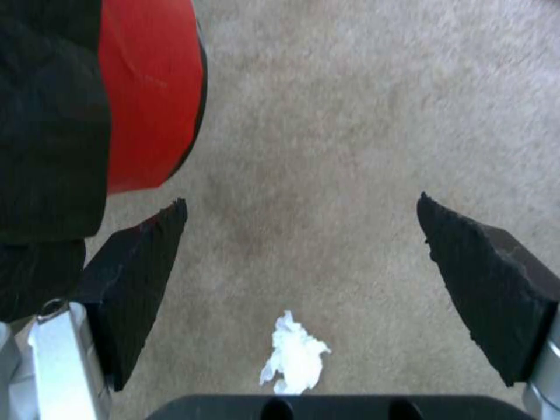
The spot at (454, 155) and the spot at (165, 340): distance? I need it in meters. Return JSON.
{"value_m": 0.39}
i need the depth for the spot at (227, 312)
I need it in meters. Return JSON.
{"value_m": 0.35}
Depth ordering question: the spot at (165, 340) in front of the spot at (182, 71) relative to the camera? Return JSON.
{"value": false}
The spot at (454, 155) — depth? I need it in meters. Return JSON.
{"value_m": 0.33}
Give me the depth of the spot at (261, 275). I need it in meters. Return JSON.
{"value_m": 0.35}
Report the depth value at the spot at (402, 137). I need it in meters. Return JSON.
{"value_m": 0.36}
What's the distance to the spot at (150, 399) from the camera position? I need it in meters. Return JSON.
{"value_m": 0.34}
